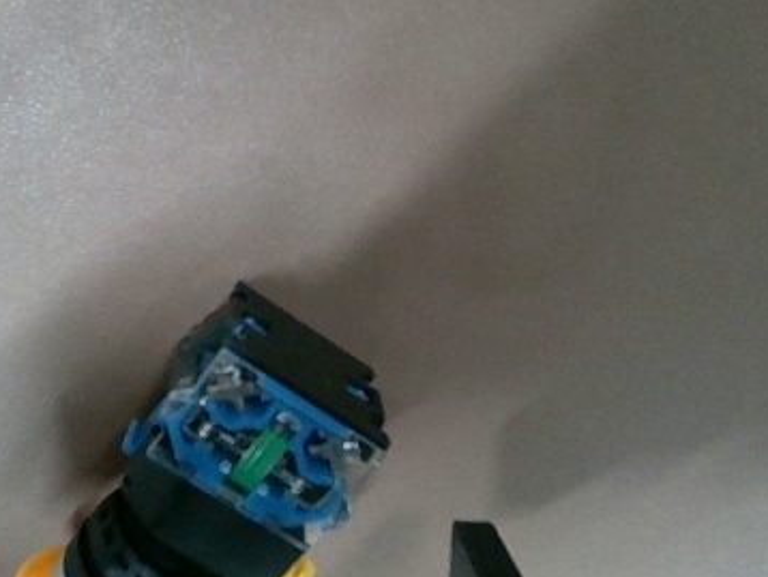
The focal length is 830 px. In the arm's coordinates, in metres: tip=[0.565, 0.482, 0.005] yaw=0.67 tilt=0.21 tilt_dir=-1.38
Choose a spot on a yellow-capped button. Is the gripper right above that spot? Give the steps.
Yellow-capped button: pixel (226, 518)
Spot straight below the gripper: (216, 541)
Error right in the image ≈ 0.005 m
Error up in the image ≈ 0.023 m
Image right, in the arm's axes = (cos(yaw), sin(yaw)) = (cos(0.67), sin(0.67)) = (0.784, 0.621)
Image up, in the arm's axes = (-sin(yaw), cos(yaw)) = (-0.621, 0.784)
Move = error right · image right + error up · image up = 0.005 · (0.784, 0.621) + 0.023 · (-0.621, 0.784) = (-0.010, 0.021) m
New position = tip + move = (0.565, 0.482) + (-0.010, 0.021) = (0.555, 0.503) m
Length of the move = √((-0.010)² + 0.021²) = 0.023 m
Lined up (within 0.02 m)? 0.023 ≥ 0.02, so no
